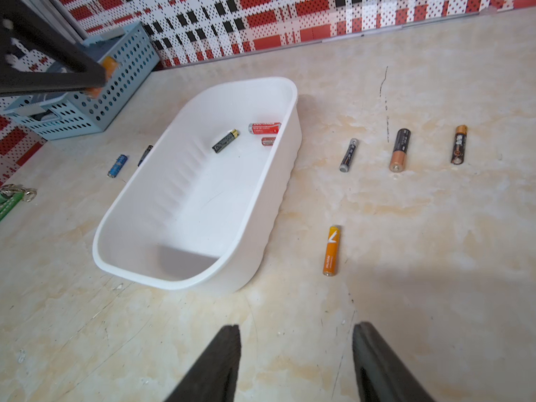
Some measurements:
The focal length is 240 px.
[INFO] fingertips → the orange batt at pixel 332,250: 126 mm.
